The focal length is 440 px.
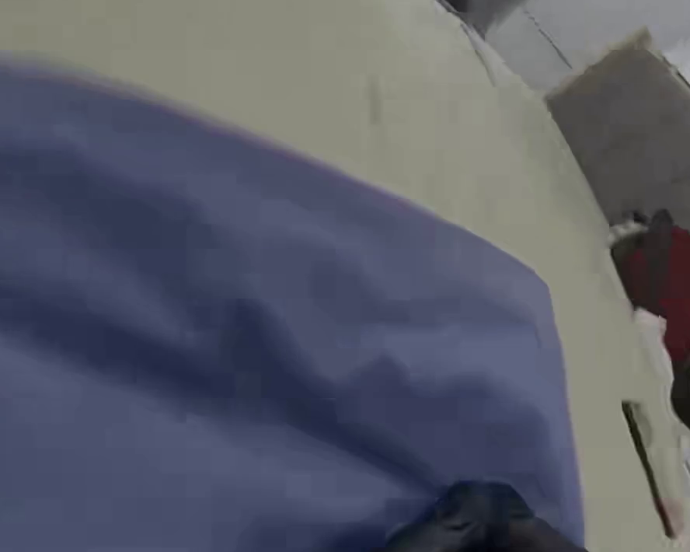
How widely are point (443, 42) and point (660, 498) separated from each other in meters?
0.692

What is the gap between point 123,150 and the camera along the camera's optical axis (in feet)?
0.515

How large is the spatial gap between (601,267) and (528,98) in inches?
20.47

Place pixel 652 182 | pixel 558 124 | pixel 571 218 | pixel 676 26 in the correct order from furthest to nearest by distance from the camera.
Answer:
pixel 676 26
pixel 558 124
pixel 652 182
pixel 571 218

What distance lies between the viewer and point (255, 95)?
0.244 meters

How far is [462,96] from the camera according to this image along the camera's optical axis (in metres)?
0.527

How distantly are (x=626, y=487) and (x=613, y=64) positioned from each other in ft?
3.556

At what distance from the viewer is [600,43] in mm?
2561

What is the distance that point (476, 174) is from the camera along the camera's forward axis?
16.41 inches

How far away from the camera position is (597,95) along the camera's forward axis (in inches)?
37.51

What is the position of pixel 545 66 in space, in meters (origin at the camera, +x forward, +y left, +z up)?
(2.787, -1.369, 1.581)

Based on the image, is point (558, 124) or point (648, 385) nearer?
point (648, 385)

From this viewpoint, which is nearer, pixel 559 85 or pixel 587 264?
pixel 587 264

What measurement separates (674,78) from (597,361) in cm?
85.6

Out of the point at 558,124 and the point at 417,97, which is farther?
the point at 558,124

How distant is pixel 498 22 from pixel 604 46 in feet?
2.721

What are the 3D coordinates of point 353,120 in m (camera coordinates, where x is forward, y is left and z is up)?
(0.304, -0.002, 0.109)

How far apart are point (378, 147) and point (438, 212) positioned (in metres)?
0.066

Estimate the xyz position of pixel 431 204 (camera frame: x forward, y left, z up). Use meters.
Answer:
(0.320, -0.062, 0.053)

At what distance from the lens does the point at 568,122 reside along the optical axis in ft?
3.291

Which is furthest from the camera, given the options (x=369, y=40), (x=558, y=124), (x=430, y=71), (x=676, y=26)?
(x=676, y=26)

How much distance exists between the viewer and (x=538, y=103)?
0.979m

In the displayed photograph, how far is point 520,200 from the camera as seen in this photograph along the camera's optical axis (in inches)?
18.83
